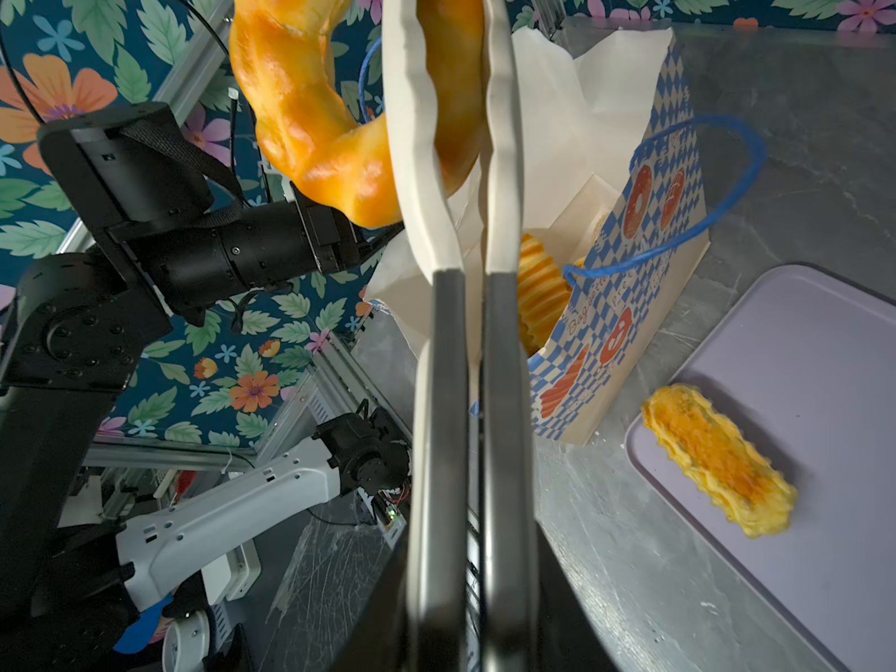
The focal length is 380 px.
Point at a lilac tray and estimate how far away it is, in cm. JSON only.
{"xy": [849, 386], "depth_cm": 35.4}
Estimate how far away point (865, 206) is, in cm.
39.2
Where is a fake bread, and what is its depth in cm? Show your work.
Position in the image: (700, 437)
Endpoints: (696, 484), (743, 439)
Span in pixels = √((743 − 696)² + (484 − 439)²) = 65 px
Physical span ≈ 5.8 cm
Depth = focal length × physical span / span in pixels = 380 × 5.8 / 65 = 33.9 cm
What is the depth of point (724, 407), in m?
0.398
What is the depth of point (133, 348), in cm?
24.5
